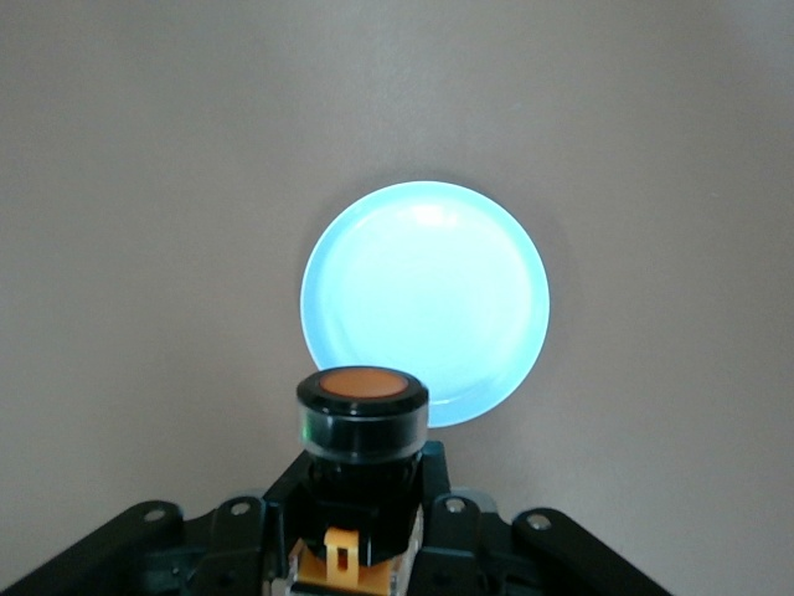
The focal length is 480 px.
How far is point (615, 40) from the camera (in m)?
0.354
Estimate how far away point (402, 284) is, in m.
0.375
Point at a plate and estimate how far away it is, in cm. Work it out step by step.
Location: (426, 284)
Edges: (320, 239), (539, 353)
Size in the image = sqrt((539 - 320)^2 + (353 - 239)^2) = 247 px
Real size ≈ 18.7 cm
Distance = focal length * real size / size in the image = 480 * 18.7 / 247 = 36.3 cm
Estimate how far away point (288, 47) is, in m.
0.361
